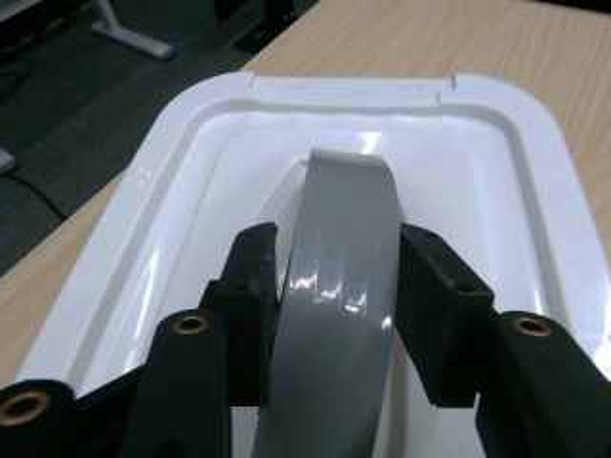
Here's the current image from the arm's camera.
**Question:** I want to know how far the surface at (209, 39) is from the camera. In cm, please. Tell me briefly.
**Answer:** The estimated depth of the surface at (209, 39) from the camera is 175.7 centimetres.

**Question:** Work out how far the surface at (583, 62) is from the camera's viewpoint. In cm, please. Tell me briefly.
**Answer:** The camera sees the surface at (583, 62) at a depth of 39.3 centimetres.

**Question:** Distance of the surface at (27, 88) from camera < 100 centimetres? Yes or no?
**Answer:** No

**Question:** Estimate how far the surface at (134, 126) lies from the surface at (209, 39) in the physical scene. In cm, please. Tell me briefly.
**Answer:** A string stretched from the surface at (209, 39) to the surface at (134, 126) would measure 57.0 centimetres.

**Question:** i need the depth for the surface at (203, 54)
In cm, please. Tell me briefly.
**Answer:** The surface at (203, 54) has a depth from the camera of 169.1 centimetres.

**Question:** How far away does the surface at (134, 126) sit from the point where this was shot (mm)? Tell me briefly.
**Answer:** Measured from the camera, the surface at (134, 126) is 1465 millimetres away.

